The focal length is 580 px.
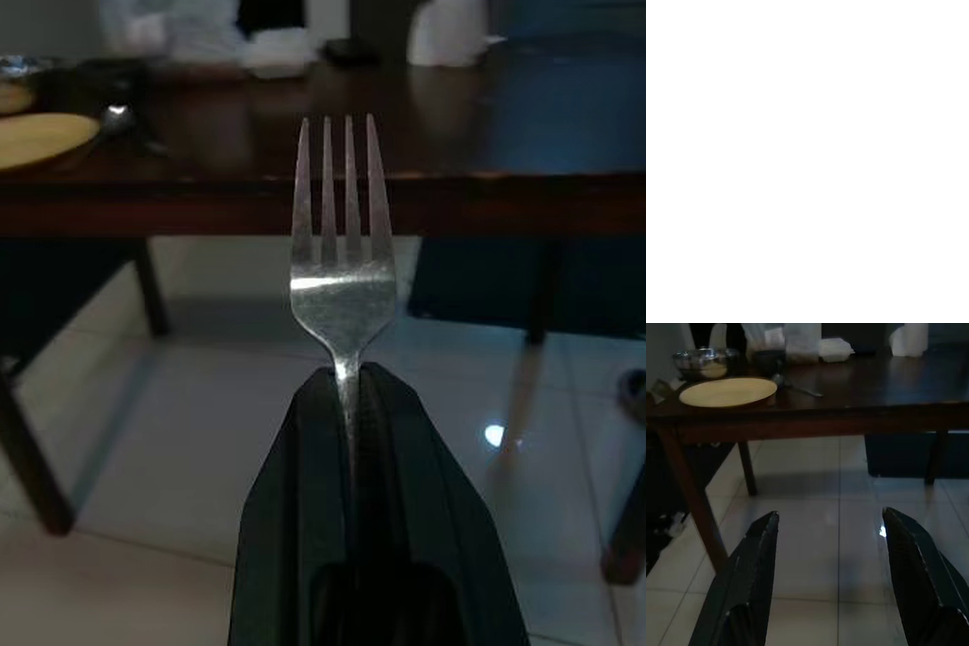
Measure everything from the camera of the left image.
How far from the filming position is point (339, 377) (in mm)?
106

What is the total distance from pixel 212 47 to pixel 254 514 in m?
0.961

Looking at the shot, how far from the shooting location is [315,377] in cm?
10.1

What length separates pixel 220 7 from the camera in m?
0.893

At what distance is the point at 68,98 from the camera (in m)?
0.803

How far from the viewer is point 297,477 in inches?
3.04

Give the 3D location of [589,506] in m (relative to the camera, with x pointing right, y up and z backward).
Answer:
(0.460, -0.317, -1.054)

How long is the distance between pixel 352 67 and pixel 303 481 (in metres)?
0.987

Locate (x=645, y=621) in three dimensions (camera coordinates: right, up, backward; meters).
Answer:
(0.466, -0.432, -0.897)

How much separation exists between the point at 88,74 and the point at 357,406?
0.848 m

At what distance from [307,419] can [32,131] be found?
0.781 m

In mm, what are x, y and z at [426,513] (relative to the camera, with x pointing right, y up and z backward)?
(13, -24, -74)

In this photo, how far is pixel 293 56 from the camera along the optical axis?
91.7 centimetres

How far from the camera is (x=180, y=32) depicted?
0.887 m

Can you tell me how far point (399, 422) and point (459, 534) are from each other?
0.018 meters

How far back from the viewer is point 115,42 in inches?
34.26

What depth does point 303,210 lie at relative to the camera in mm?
138
